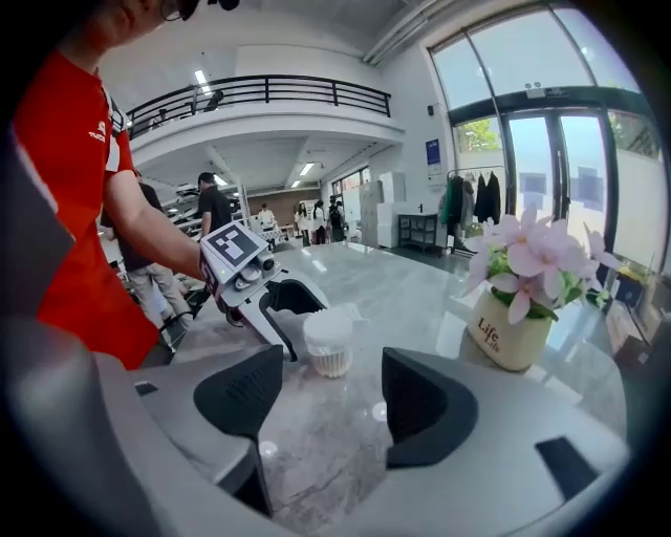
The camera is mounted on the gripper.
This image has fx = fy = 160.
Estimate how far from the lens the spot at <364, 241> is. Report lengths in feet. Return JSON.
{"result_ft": 13.9}
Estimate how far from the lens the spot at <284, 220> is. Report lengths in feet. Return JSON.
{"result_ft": 19.0}
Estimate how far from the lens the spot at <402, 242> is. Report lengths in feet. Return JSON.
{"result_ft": 10.0}
